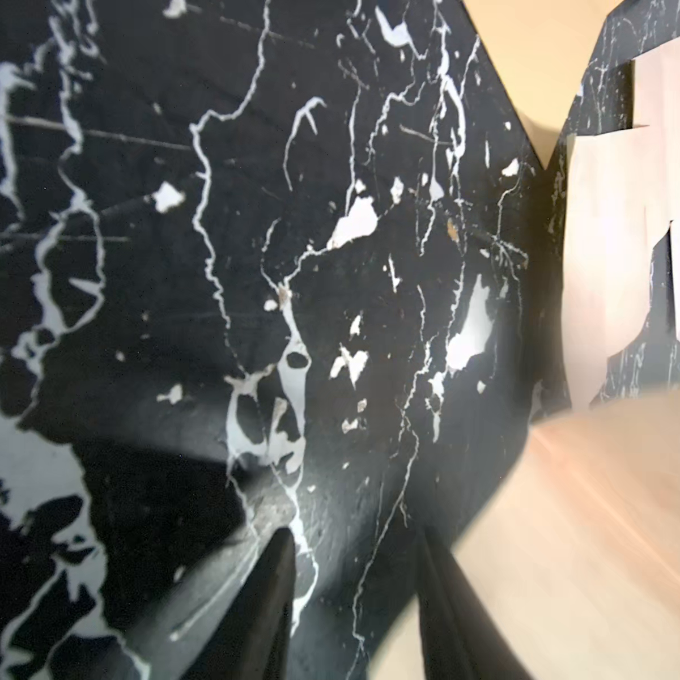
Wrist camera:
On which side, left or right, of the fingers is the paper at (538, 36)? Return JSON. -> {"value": "right"}
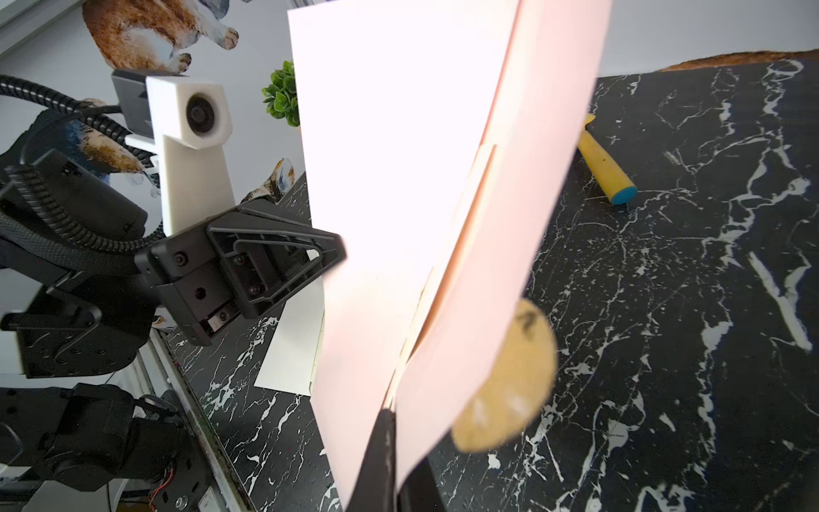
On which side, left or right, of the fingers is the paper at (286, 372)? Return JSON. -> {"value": "left"}
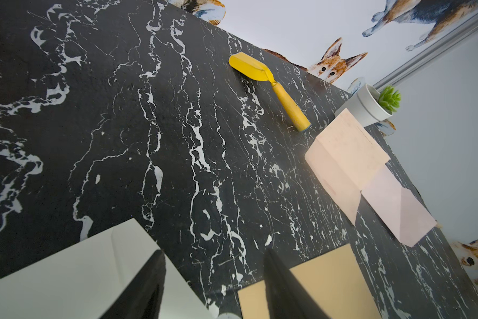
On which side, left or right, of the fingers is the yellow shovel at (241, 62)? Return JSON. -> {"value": "right"}
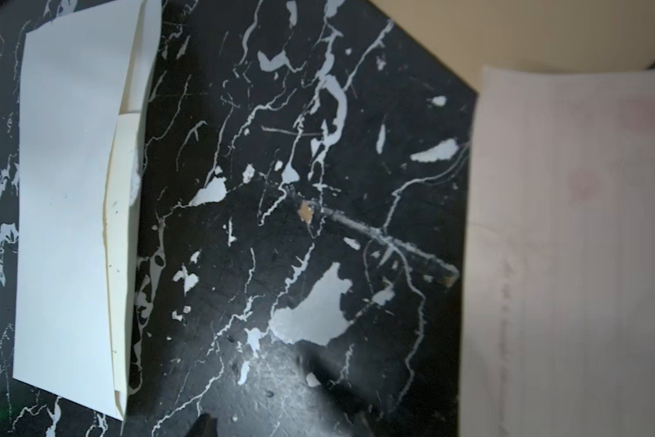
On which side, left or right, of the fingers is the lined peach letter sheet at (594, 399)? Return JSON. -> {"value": "right"}
